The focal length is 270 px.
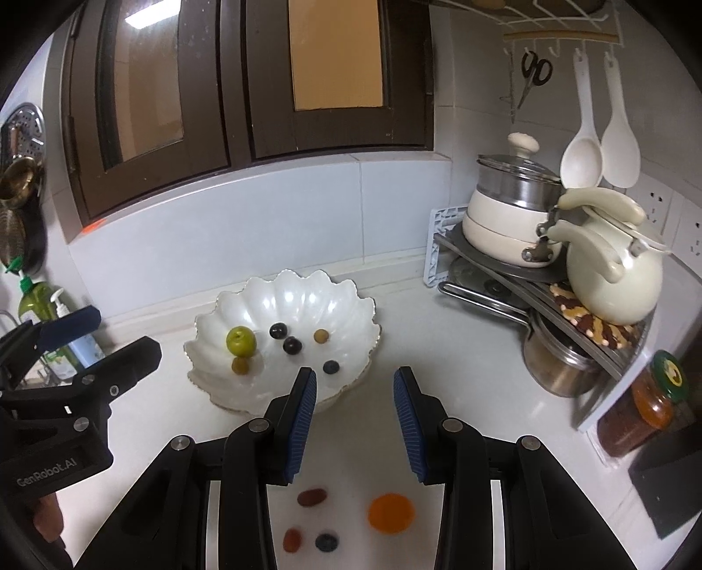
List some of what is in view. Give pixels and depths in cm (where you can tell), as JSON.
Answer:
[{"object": "green fruit", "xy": [240, 340], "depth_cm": 37.2}, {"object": "kettle", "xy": [614, 272]}, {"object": "orange fruit", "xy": [390, 514], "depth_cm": 19.6}, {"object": "steel pot", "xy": [557, 363], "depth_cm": 28.6}, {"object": "white scalloped bowl", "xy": [290, 288], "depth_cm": 46.9}, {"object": "blueberry", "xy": [327, 541]}]

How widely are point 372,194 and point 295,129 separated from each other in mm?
185

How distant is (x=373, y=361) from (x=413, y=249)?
262 millimetres

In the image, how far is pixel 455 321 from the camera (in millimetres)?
460

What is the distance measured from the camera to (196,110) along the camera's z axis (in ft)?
1.045

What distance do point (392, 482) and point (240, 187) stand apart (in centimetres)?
46.1

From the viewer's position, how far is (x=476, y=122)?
1.334 feet

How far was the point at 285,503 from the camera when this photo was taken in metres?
0.231

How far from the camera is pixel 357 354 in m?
0.359

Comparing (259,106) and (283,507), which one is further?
(259,106)

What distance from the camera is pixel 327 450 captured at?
287 millimetres

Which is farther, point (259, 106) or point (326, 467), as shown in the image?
point (259, 106)

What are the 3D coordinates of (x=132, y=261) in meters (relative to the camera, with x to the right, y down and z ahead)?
(-0.408, -0.074, 0.368)

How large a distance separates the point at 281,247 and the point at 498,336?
411 mm

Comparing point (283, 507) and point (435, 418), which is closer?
point (435, 418)

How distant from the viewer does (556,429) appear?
267mm

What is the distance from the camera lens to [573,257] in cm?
26.8

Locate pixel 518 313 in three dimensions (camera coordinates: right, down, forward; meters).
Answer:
(0.254, 0.019, 0.367)
